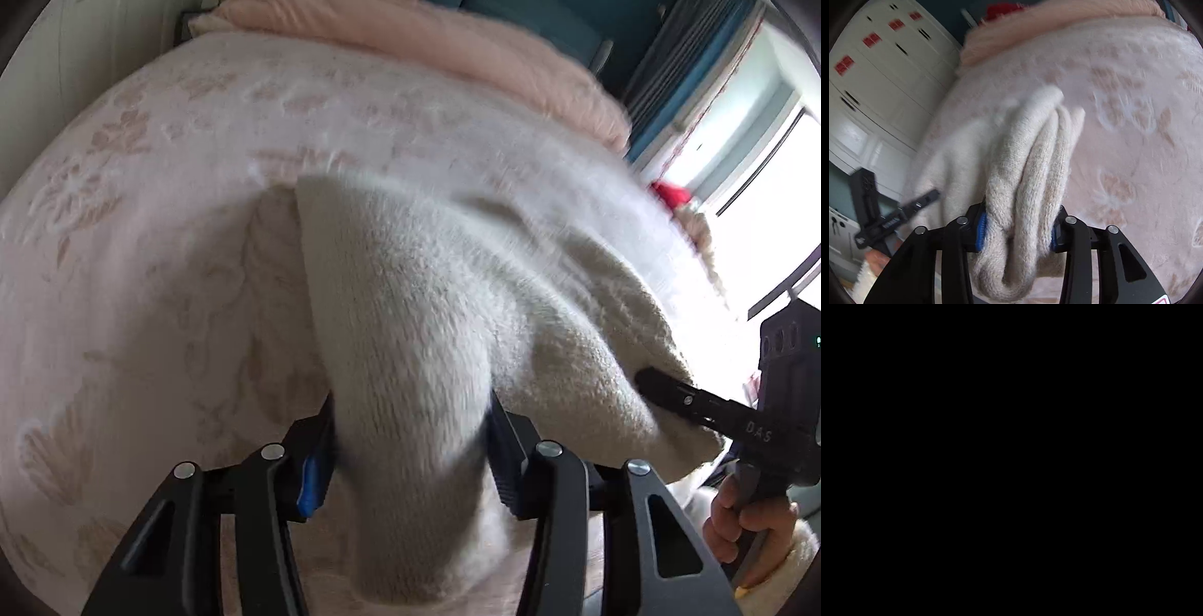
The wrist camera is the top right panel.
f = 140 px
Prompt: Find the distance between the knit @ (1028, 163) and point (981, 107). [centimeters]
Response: 34 centimeters

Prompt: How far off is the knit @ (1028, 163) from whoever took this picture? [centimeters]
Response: 11 centimeters

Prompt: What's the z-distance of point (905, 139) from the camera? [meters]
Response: 0.94 meters

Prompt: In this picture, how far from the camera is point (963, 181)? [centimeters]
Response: 17 centimeters

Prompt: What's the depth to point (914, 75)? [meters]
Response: 0.96 meters

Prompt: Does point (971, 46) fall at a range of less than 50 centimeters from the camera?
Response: no

